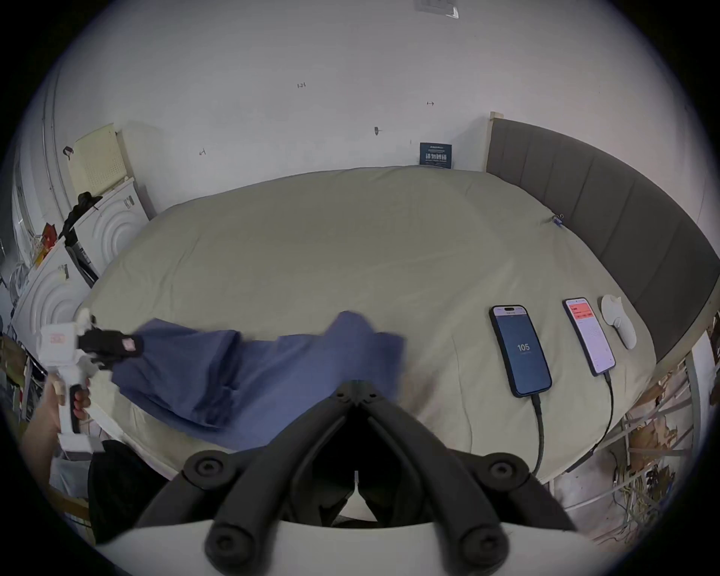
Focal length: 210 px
i need the depth for point x=367, y=221
In inches, please. Reply in plain English.
Point x=367, y=221 appears at a camera distance of 19.8 in.
Straight-line distance, point x=290, y=333 to point x=407, y=340 (inches)? Reply in plain English.
The distance of point x=290, y=333 from point x=407, y=340 is about 6.5 in.
What's the distance from my viewpoint to point x=407, y=340 (inches)? Reply in plain English.
The distance between the camera and point x=407, y=340 comes out to 10.9 in.
Could you estimate how far point x=422, y=116 is from the camera (inches)? Reply in plain English.
From the lens, point x=422, y=116 is about 31.2 in away.
What depth does the camera see point x=291, y=293 at (inches)? Reply in plain English.
The range from the camera to point x=291, y=293 is 13.7 in.
For this image, determine the depth of point x=528, y=312. In inches, please. Reply in plain English.
The distance between the lens and point x=528, y=312 is 11.3 in.
